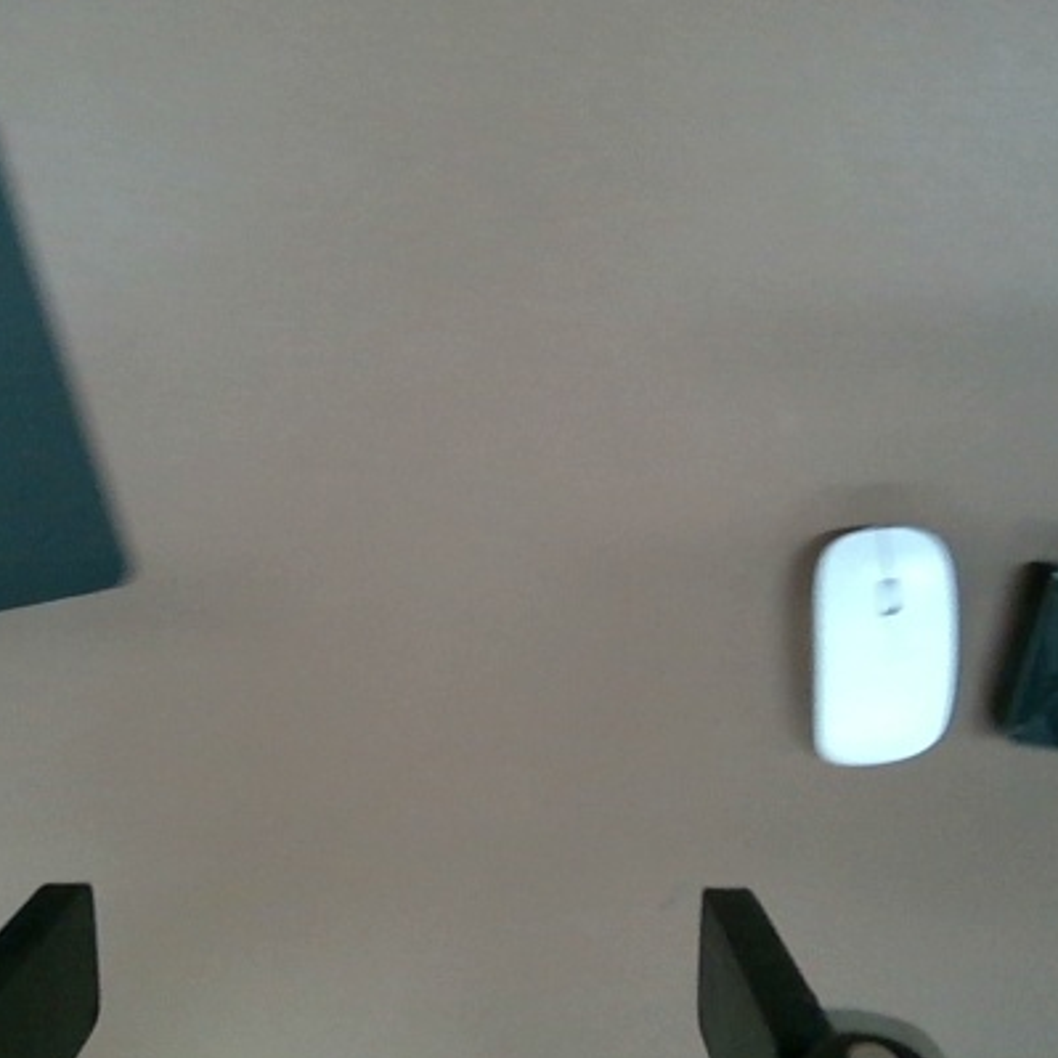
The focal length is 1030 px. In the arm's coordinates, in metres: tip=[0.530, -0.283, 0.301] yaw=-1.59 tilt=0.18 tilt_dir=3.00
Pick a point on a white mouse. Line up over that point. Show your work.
White mouse: pixel (886, 608)
Where the gripper would land: (450, 521)
Error right in the picture ≈ 0.184 m
Error up in the picture ≈ -0.035 m
Picture right, in the arm's axes = (cos(yaw), sin(yaw)) = (cos(-1.59), sin(-1.59)) = (-0.019, -1.000)
Picture up, in the arm's axes = (-sin(yaw), cos(yaw)) = (1.000, -0.019)
Move = error right × picture right + error up × picture up = 0.184 × (-0.019, -1.000) + (-0.035) × (1.000, -0.019) = (-0.038, -0.183) m
New position = tip + move = (0.530, -0.283) + (-0.038, -0.183) = (0.492, -0.466) m
Length of the move = √((-0.038)² + (-0.183)²) = 0.187 m
Already lined up (within 0.02 m)? 0.187 ≥ 0.02, so no
